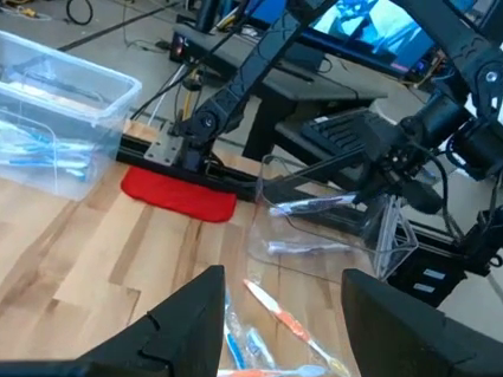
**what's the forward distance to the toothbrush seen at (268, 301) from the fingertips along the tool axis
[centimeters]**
35 centimeters

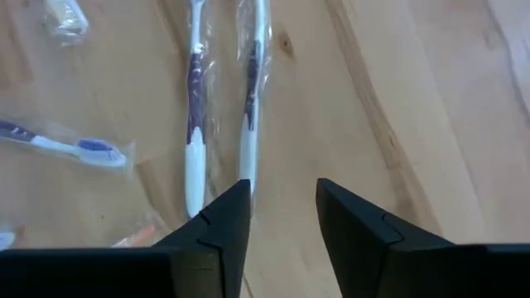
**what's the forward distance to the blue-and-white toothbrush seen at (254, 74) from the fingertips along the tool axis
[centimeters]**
9 centimeters

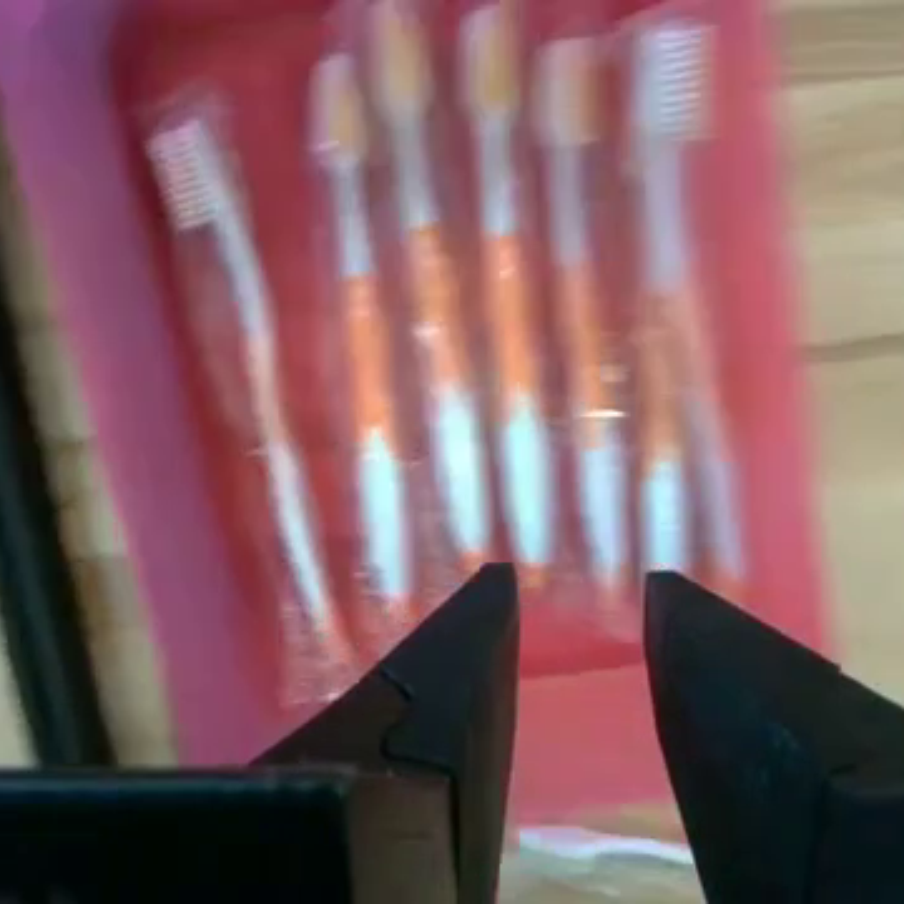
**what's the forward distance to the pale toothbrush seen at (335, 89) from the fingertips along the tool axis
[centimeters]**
17 centimeters

